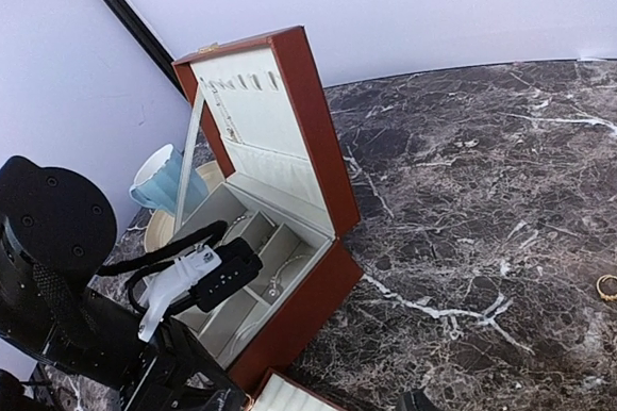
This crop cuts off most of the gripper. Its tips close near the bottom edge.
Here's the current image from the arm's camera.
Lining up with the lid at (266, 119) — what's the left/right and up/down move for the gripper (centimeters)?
Left 5 cm and up 3 cm
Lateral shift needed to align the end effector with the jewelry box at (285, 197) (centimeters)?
Left 3 cm
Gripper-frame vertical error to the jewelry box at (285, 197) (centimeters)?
Down 5 cm
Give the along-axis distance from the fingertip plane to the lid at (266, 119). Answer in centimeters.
Around 27 cm
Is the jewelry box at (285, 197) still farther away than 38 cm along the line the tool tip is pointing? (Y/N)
N
